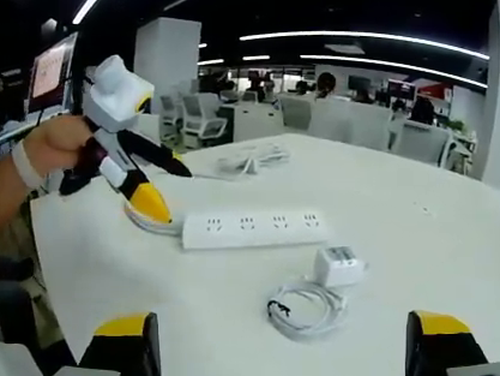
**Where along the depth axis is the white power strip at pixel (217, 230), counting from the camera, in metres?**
0.323 metres, roughly.

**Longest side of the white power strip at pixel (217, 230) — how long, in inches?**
close to 7.7 inches

